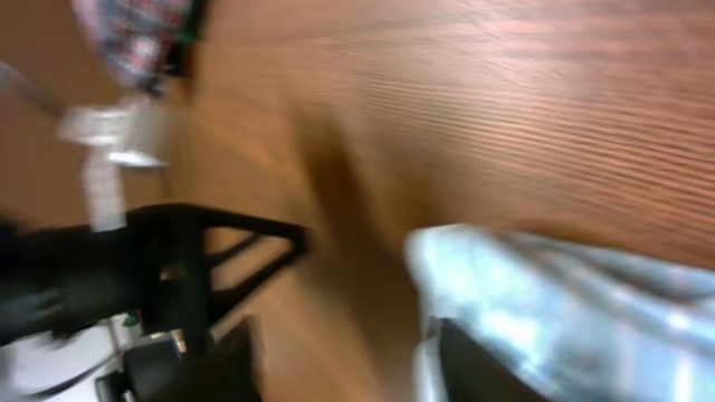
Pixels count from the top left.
### please estimate depth for the spot at pixel x=394, y=50
Roughly 17.6 centimetres.

### Let me know the depth of the spot at pixel x=155, y=294.
Maybe 18.3 centimetres.

### what is distance between the spot at pixel x=155, y=294 and the spot at pixel x=394, y=50
It comes to 17.1 centimetres.

### Looking at this photo, what's the depth of the spot at pixel x=246, y=121?
The depth is 34.1 centimetres.

### Between the spot at pixel x=297, y=26 and the spot at pixel x=191, y=59, what's closest to the camera?
The spot at pixel x=297, y=26 is in front.

